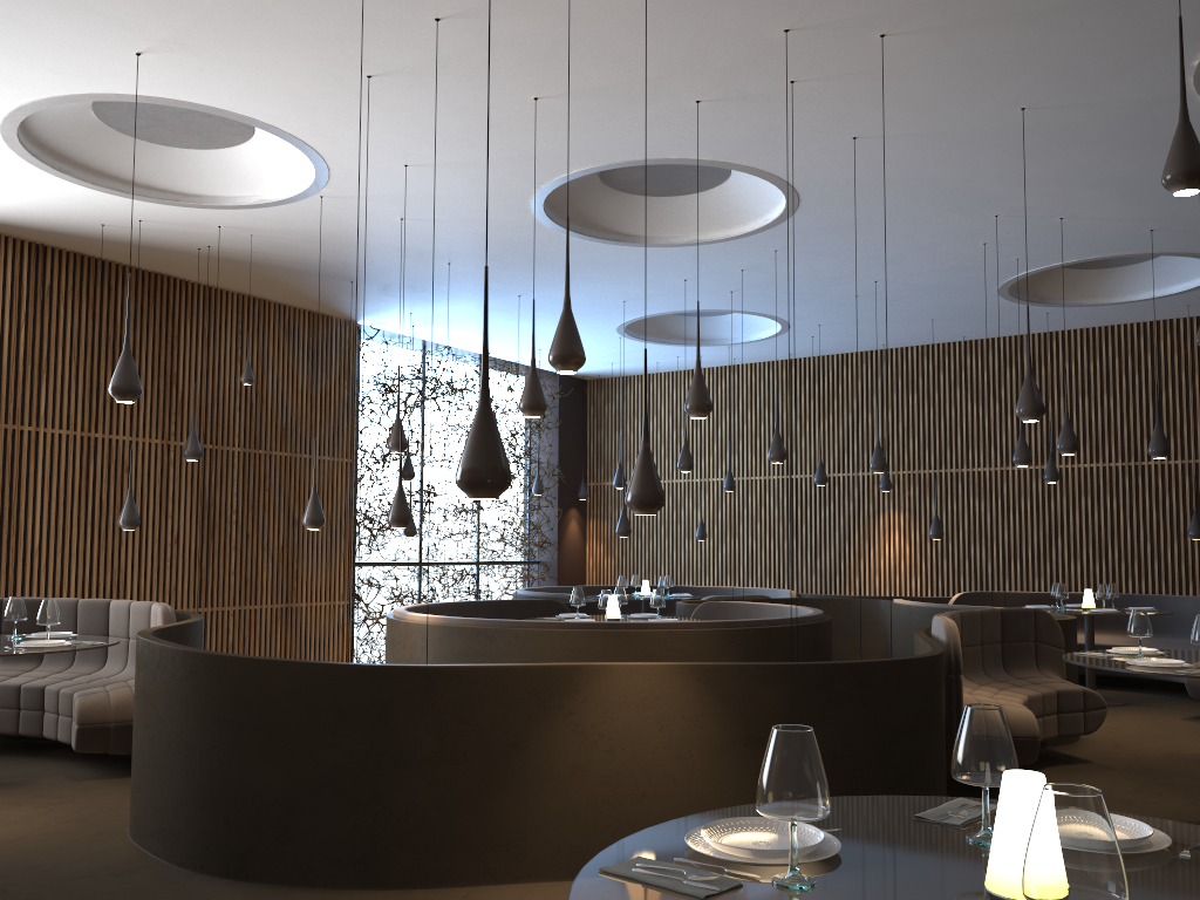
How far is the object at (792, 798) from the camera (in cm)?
201.0
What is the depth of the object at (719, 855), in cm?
223.1
